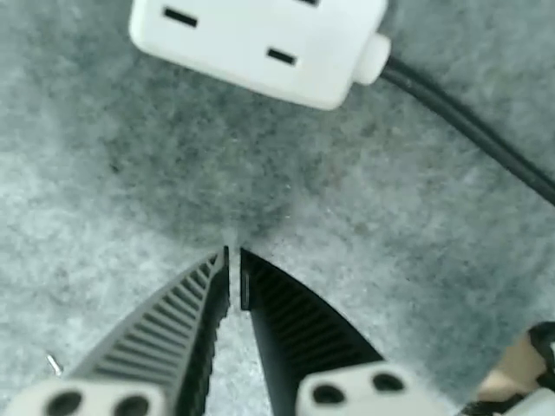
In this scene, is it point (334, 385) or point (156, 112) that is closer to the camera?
point (334, 385)

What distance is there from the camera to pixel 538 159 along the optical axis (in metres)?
0.129

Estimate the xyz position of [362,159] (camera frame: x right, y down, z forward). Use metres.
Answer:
(0.028, -0.014, 0.128)

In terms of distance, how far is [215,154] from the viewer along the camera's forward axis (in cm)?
12.6

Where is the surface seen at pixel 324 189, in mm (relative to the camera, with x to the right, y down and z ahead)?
(16, -4, 132)

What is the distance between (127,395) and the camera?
69 millimetres

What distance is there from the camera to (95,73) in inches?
4.50

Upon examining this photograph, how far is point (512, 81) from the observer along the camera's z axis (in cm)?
11.8

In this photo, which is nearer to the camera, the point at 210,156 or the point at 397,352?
the point at 210,156

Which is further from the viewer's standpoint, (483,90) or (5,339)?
(5,339)

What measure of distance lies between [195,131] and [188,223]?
33mm

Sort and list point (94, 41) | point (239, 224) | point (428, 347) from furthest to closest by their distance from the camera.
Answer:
point (428, 347) > point (239, 224) > point (94, 41)

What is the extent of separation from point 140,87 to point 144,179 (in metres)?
0.029

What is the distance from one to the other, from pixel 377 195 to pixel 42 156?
10.9 cm

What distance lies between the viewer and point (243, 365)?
0.160 metres

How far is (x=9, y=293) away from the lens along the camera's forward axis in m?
0.145

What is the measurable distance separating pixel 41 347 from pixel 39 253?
0.045m

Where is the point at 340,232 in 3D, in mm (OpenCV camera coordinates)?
(22, 11, 139)

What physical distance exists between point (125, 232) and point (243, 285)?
4.9 centimetres

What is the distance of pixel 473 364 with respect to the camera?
0.549ft

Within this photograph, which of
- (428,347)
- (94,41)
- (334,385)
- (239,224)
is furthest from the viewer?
(428,347)

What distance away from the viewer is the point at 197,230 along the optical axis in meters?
0.137

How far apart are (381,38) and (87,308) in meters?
0.138
